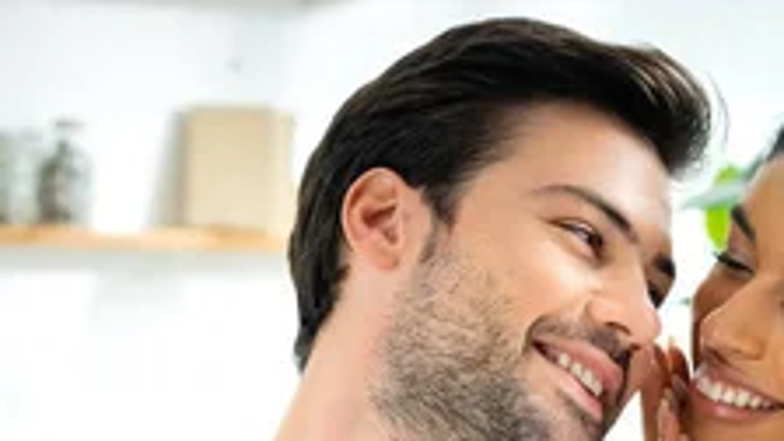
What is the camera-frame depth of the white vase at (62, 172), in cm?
434.4
